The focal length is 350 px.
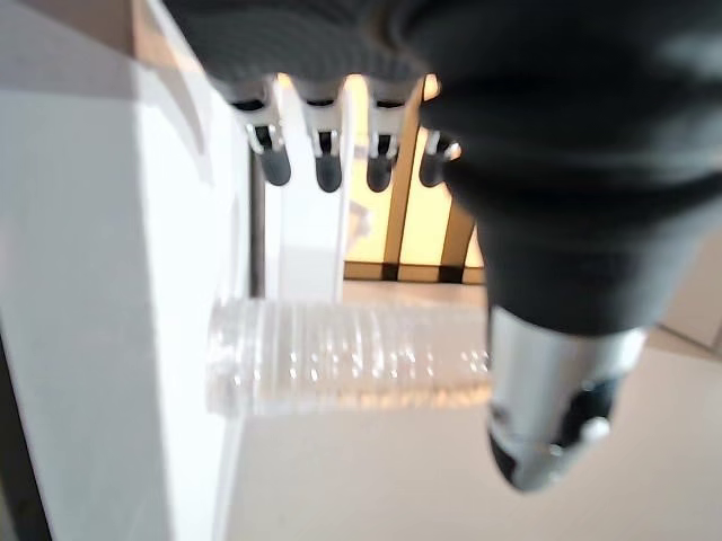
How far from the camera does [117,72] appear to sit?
0.283ft

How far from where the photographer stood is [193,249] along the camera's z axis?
0.495 ft

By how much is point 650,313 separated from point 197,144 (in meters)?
0.164

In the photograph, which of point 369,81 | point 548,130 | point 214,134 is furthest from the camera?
point 214,134

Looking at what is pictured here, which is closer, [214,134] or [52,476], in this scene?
[52,476]

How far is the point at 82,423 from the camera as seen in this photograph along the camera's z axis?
4.71 inches

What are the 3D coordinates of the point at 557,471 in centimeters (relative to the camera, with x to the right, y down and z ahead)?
(4.8, 4.6, 9.1)

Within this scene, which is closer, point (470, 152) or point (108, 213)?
point (470, 152)

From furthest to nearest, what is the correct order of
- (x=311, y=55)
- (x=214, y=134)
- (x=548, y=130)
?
(x=214, y=134) → (x=311, y=55) → (x=548, y=130)

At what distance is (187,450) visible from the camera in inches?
6.31

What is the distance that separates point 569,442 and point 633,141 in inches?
2.65

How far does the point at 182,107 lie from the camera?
125 millimetres

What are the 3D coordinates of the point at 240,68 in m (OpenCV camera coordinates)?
(-0.029, -0.052, 0.082)

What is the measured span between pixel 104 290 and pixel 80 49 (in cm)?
6.2

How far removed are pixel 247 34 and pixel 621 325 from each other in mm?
90

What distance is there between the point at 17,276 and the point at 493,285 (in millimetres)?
123

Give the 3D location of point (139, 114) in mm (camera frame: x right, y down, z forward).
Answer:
(-59, -45, 91)

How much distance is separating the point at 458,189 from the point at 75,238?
4.00 inches

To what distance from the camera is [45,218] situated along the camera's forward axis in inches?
3.64

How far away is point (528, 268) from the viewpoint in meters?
0.067

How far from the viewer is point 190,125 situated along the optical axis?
136 mm

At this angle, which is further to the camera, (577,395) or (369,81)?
(369,81)

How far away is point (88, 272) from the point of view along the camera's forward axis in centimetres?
10.2
